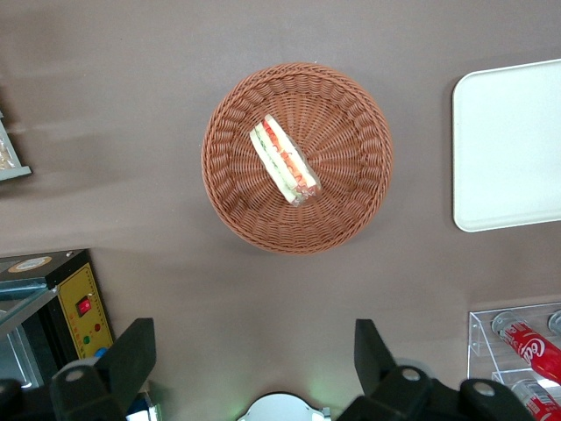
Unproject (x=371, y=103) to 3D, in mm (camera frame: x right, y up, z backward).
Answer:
(128, 162, -491)

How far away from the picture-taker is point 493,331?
0.658 meters

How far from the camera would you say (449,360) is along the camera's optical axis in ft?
2.237

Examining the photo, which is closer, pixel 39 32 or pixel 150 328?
pixel 150 328

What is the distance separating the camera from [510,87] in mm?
535

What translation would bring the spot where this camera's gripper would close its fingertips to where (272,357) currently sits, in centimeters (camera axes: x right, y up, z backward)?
(-1.0, -23.5, -52.1)

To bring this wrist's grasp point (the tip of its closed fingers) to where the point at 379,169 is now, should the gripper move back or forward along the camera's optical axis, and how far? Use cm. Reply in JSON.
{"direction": "forward", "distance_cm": 36.7}

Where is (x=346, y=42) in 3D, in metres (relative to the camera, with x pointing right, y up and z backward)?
(0.098, 0.266, -0.522)

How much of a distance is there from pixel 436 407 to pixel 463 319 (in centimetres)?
65.3

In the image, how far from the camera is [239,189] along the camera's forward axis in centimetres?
57.6

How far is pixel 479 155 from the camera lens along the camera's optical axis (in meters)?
0.566

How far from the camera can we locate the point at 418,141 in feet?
1.843

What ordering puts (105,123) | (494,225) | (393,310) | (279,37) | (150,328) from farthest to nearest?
(393,310) → (494,225) → (105,123) → (279,37) → (150,328)

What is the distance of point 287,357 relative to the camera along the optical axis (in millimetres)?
684

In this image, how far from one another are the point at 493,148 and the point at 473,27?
0.191m

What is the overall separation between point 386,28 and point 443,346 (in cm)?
58.9

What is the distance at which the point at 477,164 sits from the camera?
57.0cm

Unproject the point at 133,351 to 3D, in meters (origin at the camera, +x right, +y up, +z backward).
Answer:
(-0.056, -0.051, -0.126)

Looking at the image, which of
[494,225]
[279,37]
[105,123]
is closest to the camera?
[279,37]

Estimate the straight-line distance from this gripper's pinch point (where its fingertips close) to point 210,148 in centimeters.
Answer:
39.3

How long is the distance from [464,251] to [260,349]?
0.430 metres

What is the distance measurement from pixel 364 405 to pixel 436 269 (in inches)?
23.81

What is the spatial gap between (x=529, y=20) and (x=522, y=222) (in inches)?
12.61

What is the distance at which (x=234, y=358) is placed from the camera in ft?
2.251

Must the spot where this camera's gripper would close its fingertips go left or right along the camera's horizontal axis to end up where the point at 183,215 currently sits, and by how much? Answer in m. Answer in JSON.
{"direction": "left", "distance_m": 0.164}

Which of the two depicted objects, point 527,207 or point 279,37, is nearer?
point 279,37
